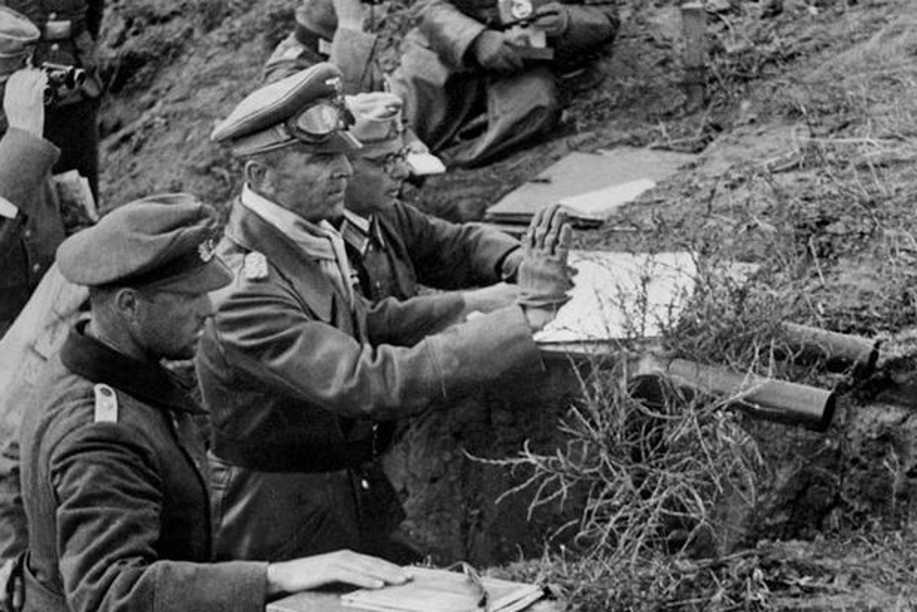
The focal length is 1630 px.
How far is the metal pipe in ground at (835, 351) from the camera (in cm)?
448.0
